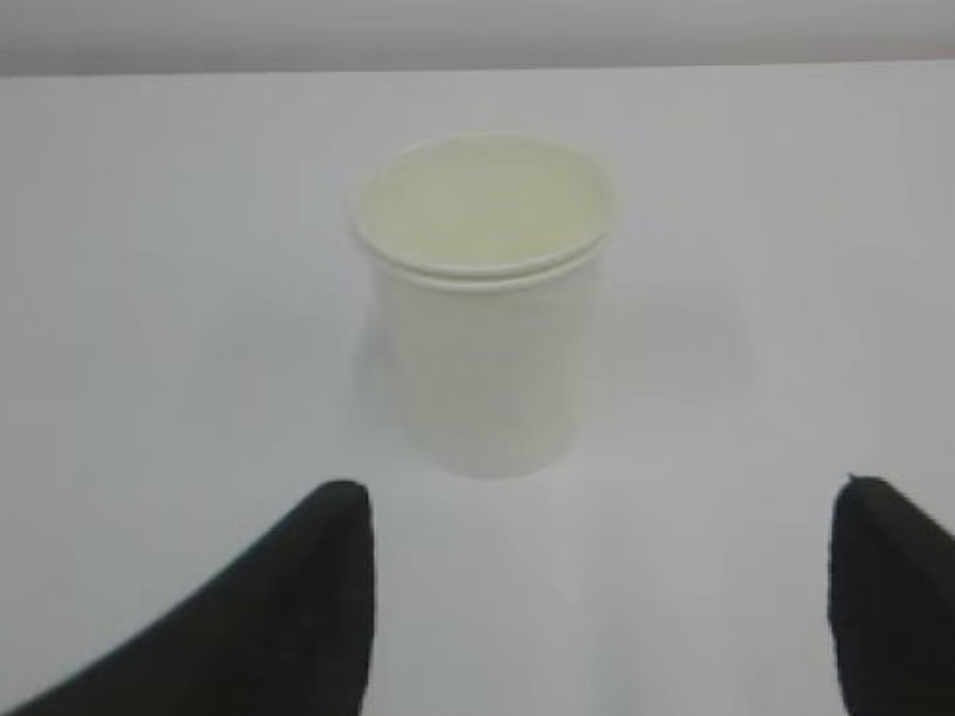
Q: What length does the cup have (millimetres)? Format: JSON
A: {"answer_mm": 102}
Q: Give your best guess for how wide the cup is. (Unit: millimetres) Format: JSON
A: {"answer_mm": 59}
